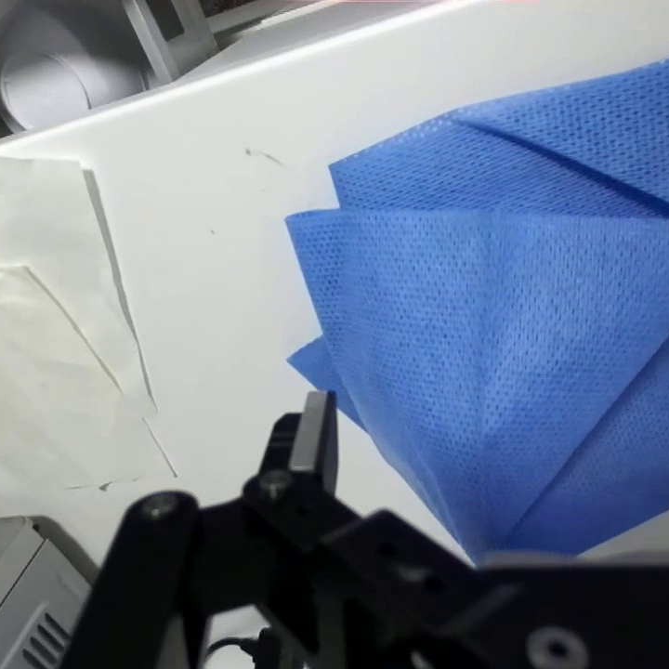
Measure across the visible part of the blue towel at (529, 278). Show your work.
Real size ≈ 23.5 cm
Opposite edges: (487, 103), (593, 543)
Size in pixels = √((593 - 487)² + (543 - 103)²) = 453 px
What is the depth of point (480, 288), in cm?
30.0
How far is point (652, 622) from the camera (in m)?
0.075
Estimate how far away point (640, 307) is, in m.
0.298
